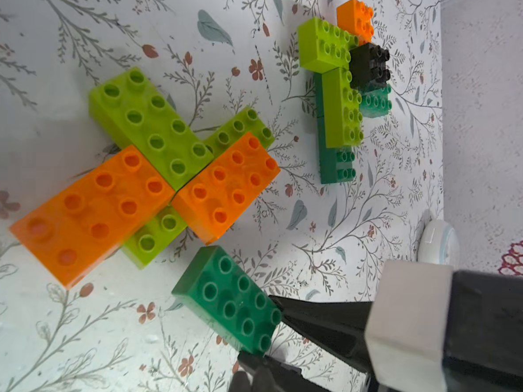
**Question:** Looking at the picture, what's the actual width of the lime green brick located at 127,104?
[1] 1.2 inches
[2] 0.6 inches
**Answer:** 1

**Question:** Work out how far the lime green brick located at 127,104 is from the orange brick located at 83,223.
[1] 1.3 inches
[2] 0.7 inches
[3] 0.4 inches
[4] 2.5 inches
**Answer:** 4

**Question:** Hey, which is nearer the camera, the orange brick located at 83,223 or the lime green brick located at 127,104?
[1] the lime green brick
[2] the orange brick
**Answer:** 2

